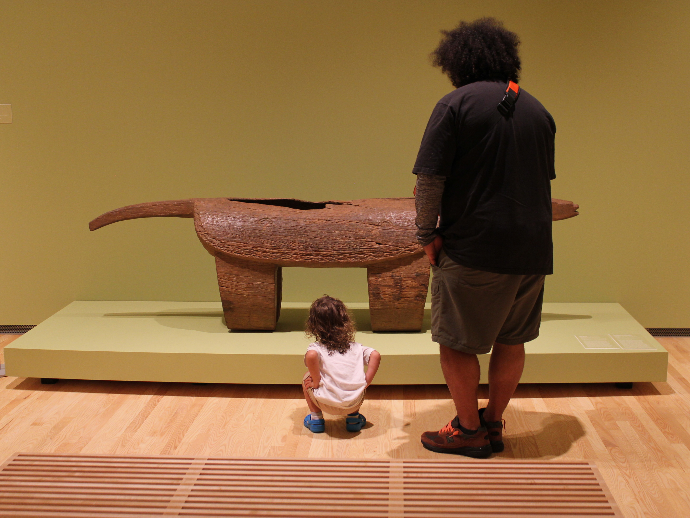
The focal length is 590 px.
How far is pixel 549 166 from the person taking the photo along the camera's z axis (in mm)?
2114

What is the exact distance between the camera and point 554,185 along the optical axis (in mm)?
3741

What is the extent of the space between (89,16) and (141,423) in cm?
252

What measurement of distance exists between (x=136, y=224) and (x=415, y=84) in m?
2.00

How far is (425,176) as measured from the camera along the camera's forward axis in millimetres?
2014

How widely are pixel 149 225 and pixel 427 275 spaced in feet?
6.35

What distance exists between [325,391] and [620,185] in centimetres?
243

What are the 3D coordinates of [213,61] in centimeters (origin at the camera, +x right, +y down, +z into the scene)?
(-81, -122, 366)

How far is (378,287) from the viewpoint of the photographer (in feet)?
10.0

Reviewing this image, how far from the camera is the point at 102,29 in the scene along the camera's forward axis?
366 centimetres

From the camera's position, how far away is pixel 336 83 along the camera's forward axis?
12.0 feet

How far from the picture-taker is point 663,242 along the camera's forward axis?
375 centimetres

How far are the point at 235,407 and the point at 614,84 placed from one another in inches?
114

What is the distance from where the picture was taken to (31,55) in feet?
12.1

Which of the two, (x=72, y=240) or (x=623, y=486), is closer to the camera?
(x=623, y=486)

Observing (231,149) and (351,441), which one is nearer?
(351,441)

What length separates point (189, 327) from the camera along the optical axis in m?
3.29

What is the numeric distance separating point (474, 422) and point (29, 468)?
5.26ft

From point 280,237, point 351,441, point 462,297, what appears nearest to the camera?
point 462,297

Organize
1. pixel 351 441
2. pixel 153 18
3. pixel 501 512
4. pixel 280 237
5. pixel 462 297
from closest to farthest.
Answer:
pixel 501 512
pixel 462 297
pixel 351 441
pixel 280 237
pixel 153 18

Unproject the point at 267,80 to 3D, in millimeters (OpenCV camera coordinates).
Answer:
(-479, -1104, 3676)

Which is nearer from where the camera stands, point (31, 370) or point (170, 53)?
point (31, 370)

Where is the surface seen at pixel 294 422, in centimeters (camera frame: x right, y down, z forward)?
(-23, 73, 265)
